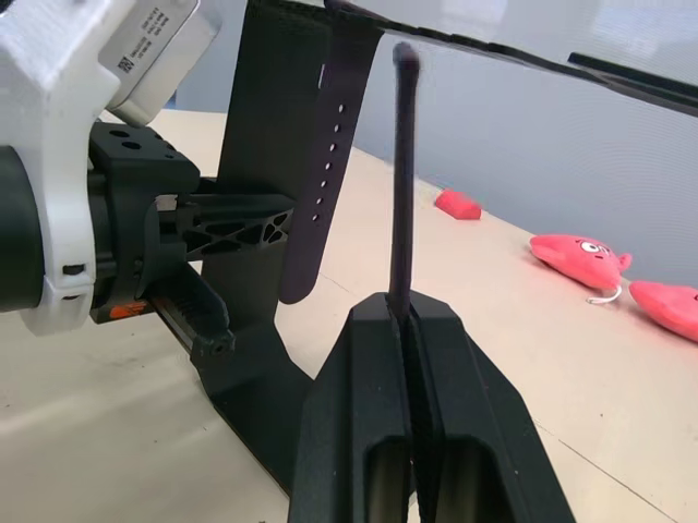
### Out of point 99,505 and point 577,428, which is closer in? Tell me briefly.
Of point 99,505 and point 577,428, the camera is closer to point 99,505.

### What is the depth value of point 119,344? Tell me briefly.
The z-distance from the camera to point 119,344 is 0.217 m.

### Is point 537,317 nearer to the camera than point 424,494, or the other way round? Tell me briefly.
Of point 424,494 and point 537,317, nearest the camera position is point 424,494.

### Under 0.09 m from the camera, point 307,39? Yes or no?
no

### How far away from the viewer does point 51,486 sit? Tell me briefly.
In camera coordinates, point 51,486 has a depth of 0.151 m.

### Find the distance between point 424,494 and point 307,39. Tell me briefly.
The distance from point 424,494 to point 307,39 is 0.134 m.

